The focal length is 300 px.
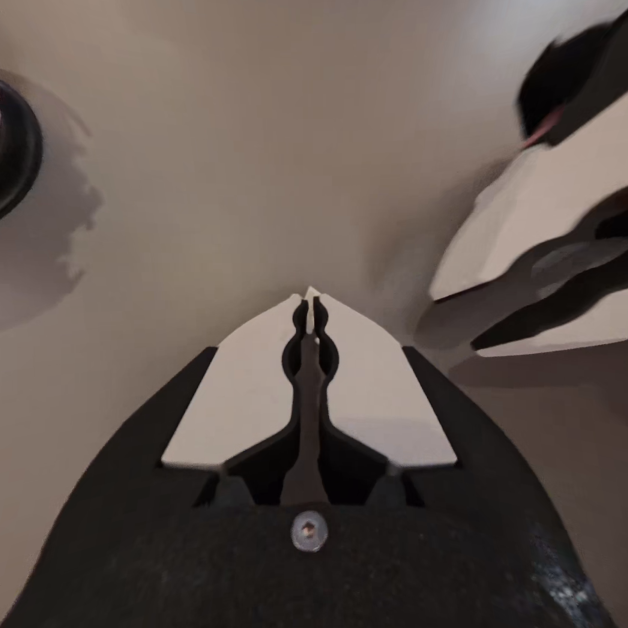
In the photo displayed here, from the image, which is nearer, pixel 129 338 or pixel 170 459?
pixel 170 459

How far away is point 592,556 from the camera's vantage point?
152 mm

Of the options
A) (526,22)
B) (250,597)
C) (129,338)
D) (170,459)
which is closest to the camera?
(250,597)

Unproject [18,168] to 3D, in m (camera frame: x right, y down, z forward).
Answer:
(-0.142, -0.069, 0.146)

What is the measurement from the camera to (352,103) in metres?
0.178

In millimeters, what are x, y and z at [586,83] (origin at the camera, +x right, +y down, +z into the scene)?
(71, -60, 81)

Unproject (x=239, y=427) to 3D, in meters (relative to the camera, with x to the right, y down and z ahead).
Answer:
(-0.018, 0.026, 0.069)

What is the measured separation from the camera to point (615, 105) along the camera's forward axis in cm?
8.1

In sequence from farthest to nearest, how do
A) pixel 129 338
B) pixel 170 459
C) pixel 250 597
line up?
pixel 129 338
pixel 170 459
pixel 250 597

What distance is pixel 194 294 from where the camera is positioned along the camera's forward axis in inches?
5.97

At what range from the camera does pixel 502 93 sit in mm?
190

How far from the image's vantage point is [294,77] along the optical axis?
0.177 meters

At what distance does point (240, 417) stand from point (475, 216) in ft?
0.325

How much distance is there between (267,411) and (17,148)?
181mm

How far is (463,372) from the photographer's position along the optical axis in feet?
0.525

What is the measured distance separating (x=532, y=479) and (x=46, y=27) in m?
0.283

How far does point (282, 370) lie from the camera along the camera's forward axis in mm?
85

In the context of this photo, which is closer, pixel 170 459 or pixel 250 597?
pixel 250 597

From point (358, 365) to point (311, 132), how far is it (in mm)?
145

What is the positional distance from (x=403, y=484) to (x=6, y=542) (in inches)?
6.91

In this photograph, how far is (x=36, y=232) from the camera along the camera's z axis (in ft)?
0.485

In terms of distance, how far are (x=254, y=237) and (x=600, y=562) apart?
245mm
